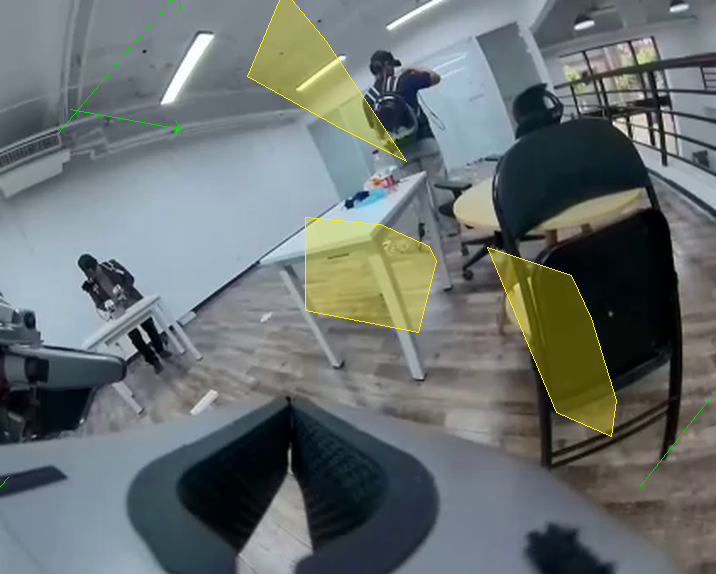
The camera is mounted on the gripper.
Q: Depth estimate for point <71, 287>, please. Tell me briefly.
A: Around 1.97 meters.
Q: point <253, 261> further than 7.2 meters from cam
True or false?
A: False.
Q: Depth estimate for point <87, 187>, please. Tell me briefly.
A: Roughly 2.09 meters.
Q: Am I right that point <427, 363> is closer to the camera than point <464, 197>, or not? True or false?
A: False.
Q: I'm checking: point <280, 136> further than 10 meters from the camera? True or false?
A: False.
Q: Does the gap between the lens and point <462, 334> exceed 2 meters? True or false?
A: False.
